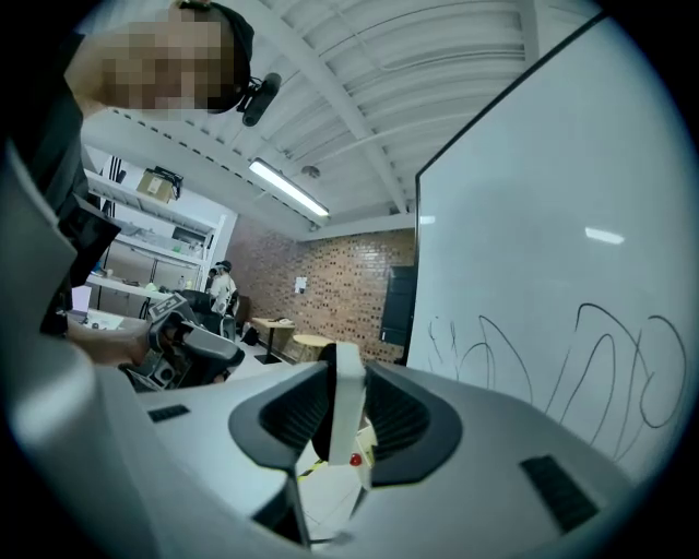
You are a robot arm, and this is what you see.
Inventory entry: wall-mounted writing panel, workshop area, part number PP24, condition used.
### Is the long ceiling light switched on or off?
The ceiling light is switched on.

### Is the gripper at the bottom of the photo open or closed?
The gripper is closed around a pale, elongated object.

### Between the spot at pixel (340,187) and the spot at pixel (424,201), which is nearer the lens? Answer in a sentence.
The spot at pixel (424,201) is the nearer one.

### Depth-wise, which is further back, the spot near (347,411) or the spot at pixel (253,310)? Answer in a sentence.
The spot at pixel (253,310) sits farther back.

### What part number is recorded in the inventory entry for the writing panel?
The recorded part number is PP24.

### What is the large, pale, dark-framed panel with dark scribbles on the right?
A whiteboard.

### What's the range from the camera to the spot at pixel (403,191)? Answer in a sentence.
I'd estimate 2.09 m.

